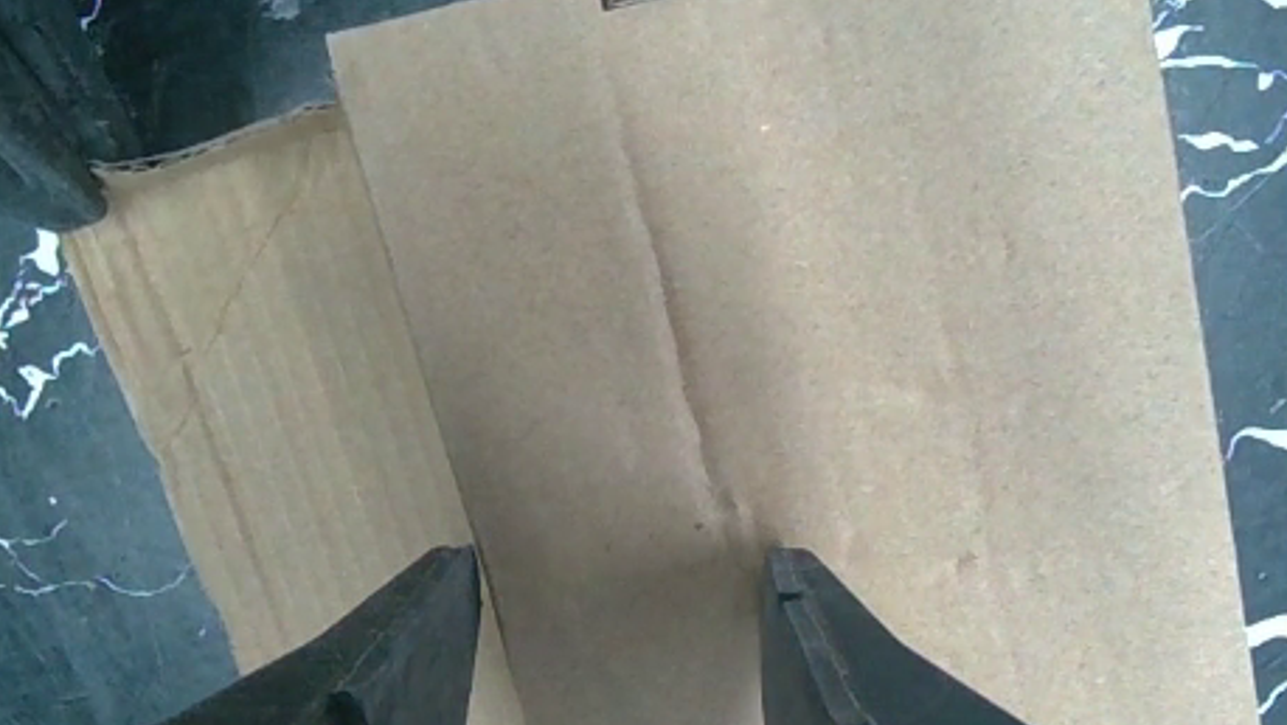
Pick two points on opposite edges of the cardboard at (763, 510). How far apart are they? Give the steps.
Physical size: about 8.9 cm
Edges: (493, 578), (1207, 400)
Size in pixels = sqrt((1207 - 493)^2 + (578 - 400)^2) = 736 px
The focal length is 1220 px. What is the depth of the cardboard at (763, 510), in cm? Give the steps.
Depth = focal length * physical size / size in pixels = 1220 * 8.9 / 736 = 14.8 cm
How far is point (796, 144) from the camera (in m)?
0.14
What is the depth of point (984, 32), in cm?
13.5
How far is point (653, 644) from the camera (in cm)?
15.0
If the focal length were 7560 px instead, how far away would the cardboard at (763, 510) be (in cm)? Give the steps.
Depth = focal length * physical size / size in pixels = 7560 * 8.9 / 736 = 91.4 cm
